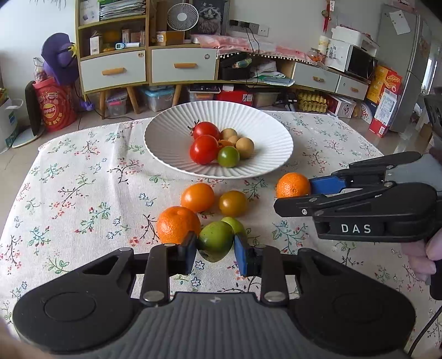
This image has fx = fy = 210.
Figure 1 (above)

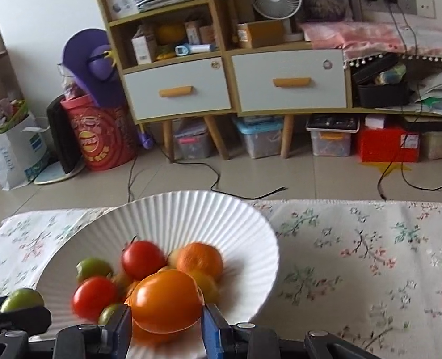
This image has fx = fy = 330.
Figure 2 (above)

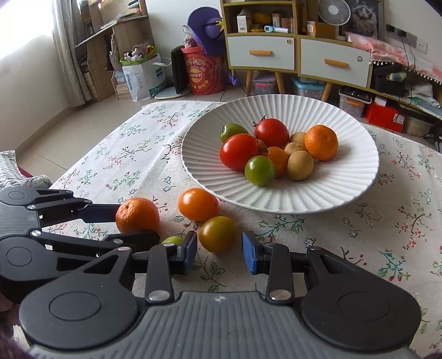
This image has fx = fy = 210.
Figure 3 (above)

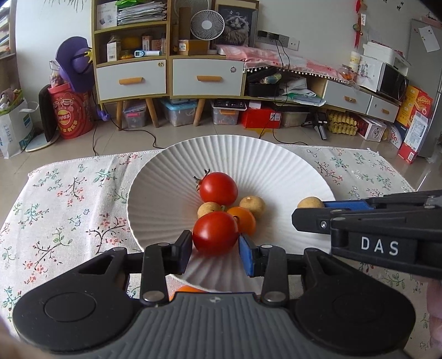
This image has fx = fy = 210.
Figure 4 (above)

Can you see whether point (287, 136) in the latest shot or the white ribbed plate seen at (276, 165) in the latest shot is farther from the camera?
point (287, 136) in the latest shot
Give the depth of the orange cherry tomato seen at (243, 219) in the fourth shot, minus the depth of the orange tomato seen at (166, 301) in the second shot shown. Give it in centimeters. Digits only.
5.4
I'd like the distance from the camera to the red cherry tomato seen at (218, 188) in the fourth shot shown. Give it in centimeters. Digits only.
21.0
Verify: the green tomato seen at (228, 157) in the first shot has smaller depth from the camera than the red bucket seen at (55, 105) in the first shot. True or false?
True.
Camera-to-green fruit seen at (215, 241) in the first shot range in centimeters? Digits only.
14.2
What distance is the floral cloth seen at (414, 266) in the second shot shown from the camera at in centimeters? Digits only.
26.2
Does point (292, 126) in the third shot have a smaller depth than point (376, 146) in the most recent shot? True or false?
True.
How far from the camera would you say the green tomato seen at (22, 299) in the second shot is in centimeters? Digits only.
16.4
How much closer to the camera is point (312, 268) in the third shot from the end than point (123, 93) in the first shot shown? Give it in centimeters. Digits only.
74.7
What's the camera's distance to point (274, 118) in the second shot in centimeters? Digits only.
122.1
